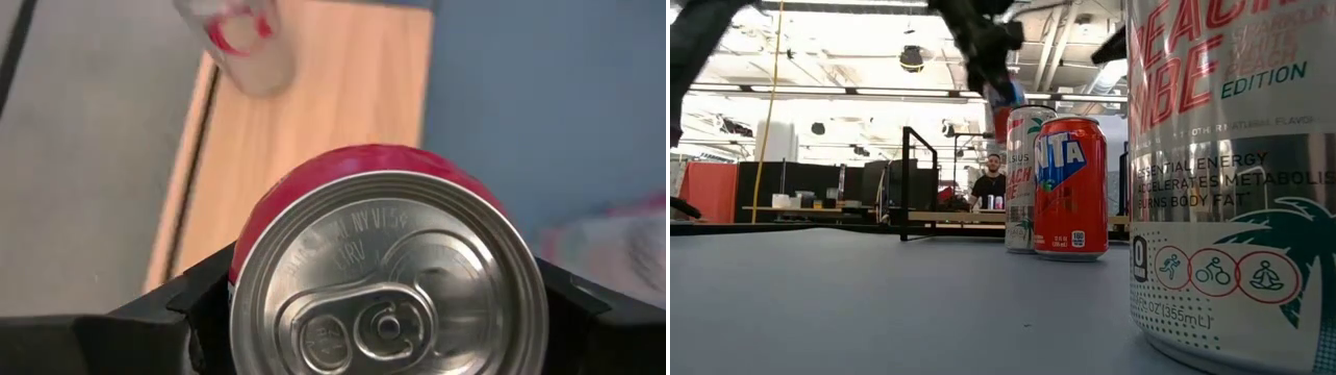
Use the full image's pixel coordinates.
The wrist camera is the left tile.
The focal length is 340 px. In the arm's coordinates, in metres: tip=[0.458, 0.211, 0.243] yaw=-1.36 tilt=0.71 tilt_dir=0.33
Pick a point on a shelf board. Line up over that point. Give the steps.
Shelf board: pixel (333, 93)
Spot straight below the gripper: (367, 250)
Error right in the picture ≈ -0.030 m
Error up in the picture ≈ 0.183 m
Picture right, in the arm's axes = (cos(yaw), sin(yaw)) = (cos(-1.36), sin(-1.36)) = (0.209, -0.978)
Picture up, in the arm's axes = (-sin(yaw), cos(yaw)) = (0.978, 0.209)
Move = error right · picture right + error up · picture up = -0.030 · (0.209, -0.978) + 0.183 · (0.978, 0.209) = (0.173, 0.068) m
New position = tip + move = (0.458, 0.211) + (0.173, 0.068) = (0.631, 0.279) m
Length of the move = √(0.173² + 0.068²) = 0.186 m
Lined up to begin with (within 0.02 m)? 0.186 ≥ 0.02, so no
